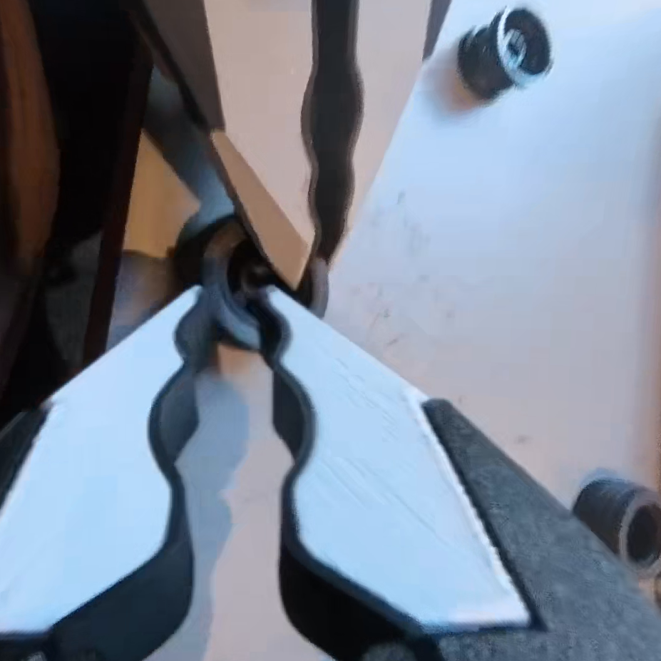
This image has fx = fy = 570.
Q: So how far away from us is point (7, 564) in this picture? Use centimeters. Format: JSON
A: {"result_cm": 6.3}
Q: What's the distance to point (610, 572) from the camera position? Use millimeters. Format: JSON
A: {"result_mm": 75}
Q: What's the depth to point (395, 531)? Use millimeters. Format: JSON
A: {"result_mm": 76}
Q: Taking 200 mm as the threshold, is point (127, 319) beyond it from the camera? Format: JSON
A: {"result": false}
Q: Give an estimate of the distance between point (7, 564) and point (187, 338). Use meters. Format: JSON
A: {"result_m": 0.058}
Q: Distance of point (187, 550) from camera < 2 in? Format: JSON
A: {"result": false}
